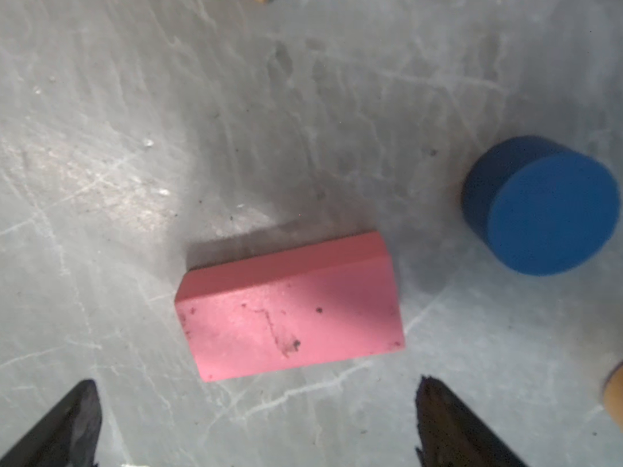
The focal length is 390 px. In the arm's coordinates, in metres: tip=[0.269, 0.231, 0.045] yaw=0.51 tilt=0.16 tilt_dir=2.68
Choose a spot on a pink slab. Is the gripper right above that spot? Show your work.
Pink slab: pixel (289, 314)
Going straight down, the gripper lands at: (260, 347)
Error right in the picture ≈ 0.008 m
Error up in the picture ≈ 0.010 m
Picture right, in the arm's axes = (cos(yaw), sin(yaw)) = (cos(0.51), sin(0.51)) = (0.873, 0.488)
Picture up, in the arm's axes = (-sin(yaw), cos(yaw)) = (-0.488, 0.873)
Move = error right × picture right + error up × picture up = 0.008 × (0.873, 0.488) + 0.010 × (-0.488, 0.873) = (0.002, 0.013) m
New position = tip + move = (0.269, 0.231) + (0.002, 0.013) = (0.271, 0.244) m
Distance to move = √(0.002² + 0.013²) = 0.013 m
Lined up (within 0.02 m)? 0.013 < 0.02, so yes
